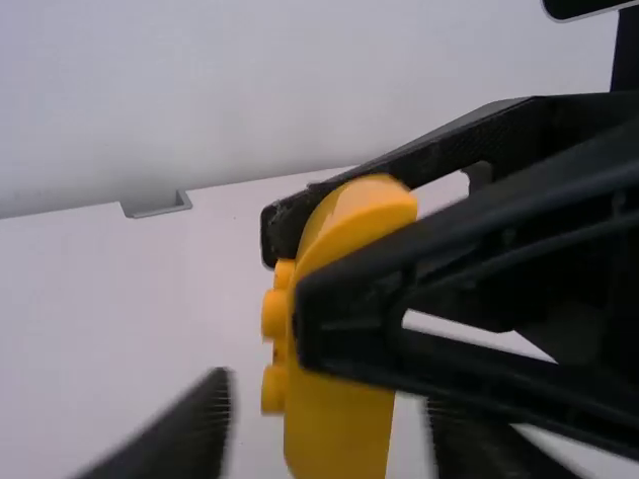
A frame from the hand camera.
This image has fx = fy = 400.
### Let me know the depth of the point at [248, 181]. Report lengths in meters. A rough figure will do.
About 0.48 m from the camera.

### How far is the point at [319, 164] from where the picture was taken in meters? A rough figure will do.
Depth: 0.55 m.

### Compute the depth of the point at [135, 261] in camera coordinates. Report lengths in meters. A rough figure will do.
It's roughly 0.35 m from the lens.

